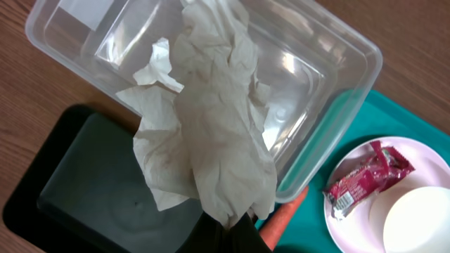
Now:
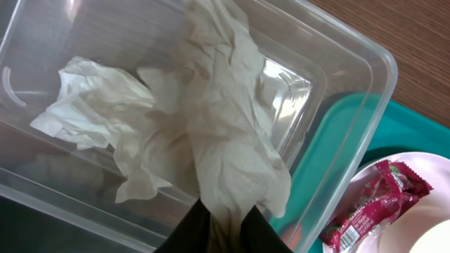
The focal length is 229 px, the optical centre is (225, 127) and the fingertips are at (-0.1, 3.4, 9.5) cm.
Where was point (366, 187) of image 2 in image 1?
[362, 162]
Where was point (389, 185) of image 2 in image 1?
[380, 162]
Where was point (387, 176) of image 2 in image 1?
[379, 154]
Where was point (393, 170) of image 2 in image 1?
[384, 152]
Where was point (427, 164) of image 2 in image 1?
[411, 151]
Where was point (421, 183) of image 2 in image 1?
[405, 163]
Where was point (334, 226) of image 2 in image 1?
[334, 180]
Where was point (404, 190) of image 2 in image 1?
[391, 168]
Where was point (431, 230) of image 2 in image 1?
[400, 199]
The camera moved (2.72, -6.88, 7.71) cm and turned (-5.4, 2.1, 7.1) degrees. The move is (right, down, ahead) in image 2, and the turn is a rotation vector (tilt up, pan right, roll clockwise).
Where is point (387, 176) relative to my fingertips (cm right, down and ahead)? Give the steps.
Same point in image 1: (379, 154)
Lens distortion: small
With the camera's turn undone = (379, 154) rotated by (5.4, -2.1, -7.1) degrees = (367, 114)
Shift in y = 114 - 176 = -62 px
Pixels from centre = 114 - 127 = -13 px
Depth = (focal length · move down - pixels from centre · move ahead) / shift = (229 · (-6.88) - (-13) · 7.71) / (-62) = (-1575.52 - (-100.23)) / (-62) = -1475.29 / (-62) = 23.8 cm
Right of the camera = (x - centre x) · depth / focal length = (387 - 225) · 23.8 / 229 = 16.8 cm
Down from the camera = (y - centre y) · depth / focal length = (176 - 127) · 23.8 / 229 = 5.1 cm
From the fingertips = (right, down, depth) - fingertips = (16.8, 5.1, 23.8) - (-0.1, 3.4, 9.5) = (16.9, 1.7, 14.3) cm
Between the fingers? no
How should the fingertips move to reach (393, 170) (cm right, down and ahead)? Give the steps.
Same point in image 1: (384, 152)
Lens distortion: small
With the camera's turn undone = (384, 152) rotated by (5.4, -2.1, -7.1) degrees = (372, 111)
Shift in y = 111 - 170 = -59 px
Pixels from centre = 111 - 127 = -16 px
Depth = (focal length · move down - pixels from centre · move ahead) / shift = (229 · (-6.88) - (-16) · 7.71) / (-59) = (-1575.52 - (-123.36)) / (-59) = -1452.16 / (-59) = 24.6 cm
Right of the camera ≈ 18.2 cm
Down from the camera ≈ 4.7 cm
From the fingertips = (right, down, depth) - fingertips = (18.2, 4.7, 24.6) - (-0.1, 3.4, 9.5) = (18.3, 1.3, 15.1) cm
Between the fingers? no
